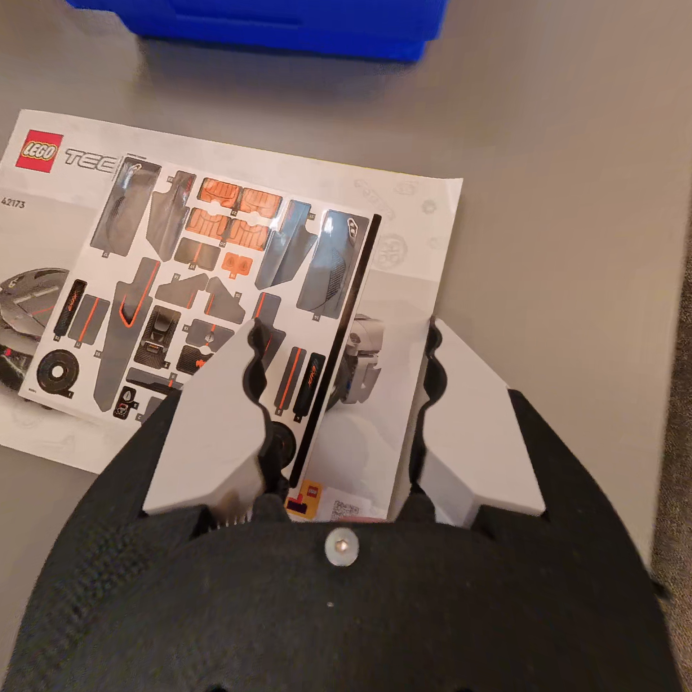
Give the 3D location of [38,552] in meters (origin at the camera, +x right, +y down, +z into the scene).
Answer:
(-0.163, 0.110, 0.154)

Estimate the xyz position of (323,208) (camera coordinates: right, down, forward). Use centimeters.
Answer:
(-1.3, -7.7, 16.3)

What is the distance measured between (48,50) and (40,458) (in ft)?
0.86

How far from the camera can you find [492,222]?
155 mm

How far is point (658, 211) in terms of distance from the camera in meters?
0.15

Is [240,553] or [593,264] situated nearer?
[240,553]

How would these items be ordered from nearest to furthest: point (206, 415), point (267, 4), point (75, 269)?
1. point (206, 415)
2. point (267, 4)
3. point (75, 269)

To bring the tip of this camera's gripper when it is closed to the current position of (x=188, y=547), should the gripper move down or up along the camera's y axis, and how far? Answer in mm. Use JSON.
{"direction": "down", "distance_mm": 49}

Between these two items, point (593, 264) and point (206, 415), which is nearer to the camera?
point (206, 415)

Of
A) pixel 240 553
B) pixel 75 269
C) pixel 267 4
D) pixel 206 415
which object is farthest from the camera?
pixel 75 269

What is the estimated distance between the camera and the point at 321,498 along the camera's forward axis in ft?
0.47

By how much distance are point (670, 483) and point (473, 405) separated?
212 millimetres

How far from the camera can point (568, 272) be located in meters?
0.15

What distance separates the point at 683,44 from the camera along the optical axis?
15.7 cm

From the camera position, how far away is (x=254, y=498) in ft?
0.23

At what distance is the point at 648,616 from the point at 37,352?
10.14 inches

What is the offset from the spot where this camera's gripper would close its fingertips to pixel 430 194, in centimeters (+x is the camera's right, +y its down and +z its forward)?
(4.6, -6.8, 0.6)

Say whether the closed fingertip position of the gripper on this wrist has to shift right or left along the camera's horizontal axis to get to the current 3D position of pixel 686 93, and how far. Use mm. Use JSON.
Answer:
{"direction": "right", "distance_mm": 180}

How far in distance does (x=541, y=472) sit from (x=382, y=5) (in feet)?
0.65

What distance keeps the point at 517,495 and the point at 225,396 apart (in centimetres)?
7.7

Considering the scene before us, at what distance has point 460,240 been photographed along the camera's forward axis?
15.5cm

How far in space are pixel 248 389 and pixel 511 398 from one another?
79 millimetres

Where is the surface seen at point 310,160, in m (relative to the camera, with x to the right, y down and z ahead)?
(-0.021, -0.107, 0.168)

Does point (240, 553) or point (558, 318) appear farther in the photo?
point (558, 318)

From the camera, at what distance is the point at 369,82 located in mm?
171

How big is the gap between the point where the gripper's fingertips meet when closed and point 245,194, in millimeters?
94

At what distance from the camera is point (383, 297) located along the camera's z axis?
154 mm
